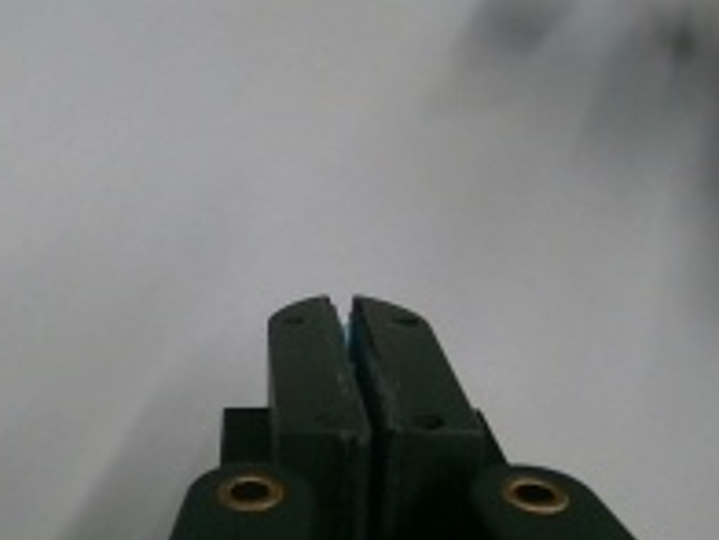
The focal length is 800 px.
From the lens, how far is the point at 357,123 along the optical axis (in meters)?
0.210

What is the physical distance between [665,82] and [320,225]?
134 mm

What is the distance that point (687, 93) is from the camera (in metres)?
0.255

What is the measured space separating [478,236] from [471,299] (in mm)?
20

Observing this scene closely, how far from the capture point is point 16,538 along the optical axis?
0.391 ft

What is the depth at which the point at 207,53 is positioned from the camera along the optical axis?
0.217m

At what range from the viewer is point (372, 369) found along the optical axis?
9.1cm

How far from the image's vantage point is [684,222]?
21.2 centimetres

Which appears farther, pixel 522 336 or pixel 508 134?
pixel 508 134

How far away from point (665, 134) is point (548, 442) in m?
0.118

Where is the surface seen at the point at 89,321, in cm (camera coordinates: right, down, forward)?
(-5.3, 1.0, 15.0)

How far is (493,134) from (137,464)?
133 millimetres

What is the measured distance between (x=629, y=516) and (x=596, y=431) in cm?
1.8

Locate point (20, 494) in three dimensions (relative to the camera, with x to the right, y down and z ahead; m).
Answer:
(-0.056, 0.037, 0.124)

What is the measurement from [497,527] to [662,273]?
0.471 feet

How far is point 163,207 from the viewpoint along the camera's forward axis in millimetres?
175

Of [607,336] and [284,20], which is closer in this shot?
[607,336]

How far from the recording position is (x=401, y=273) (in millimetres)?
177

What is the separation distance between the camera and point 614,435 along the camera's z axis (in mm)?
161

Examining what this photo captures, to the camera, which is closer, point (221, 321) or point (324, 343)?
point (324, 343)

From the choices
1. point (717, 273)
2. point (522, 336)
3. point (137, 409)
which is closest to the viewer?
point (137, 409)

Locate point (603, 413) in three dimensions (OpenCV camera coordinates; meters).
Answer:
(0.048, 0.029, 0.164)

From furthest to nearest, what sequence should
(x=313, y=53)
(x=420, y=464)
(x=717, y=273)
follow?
(x=313, y=53), (x=717, y=273), (x=420, y=464)
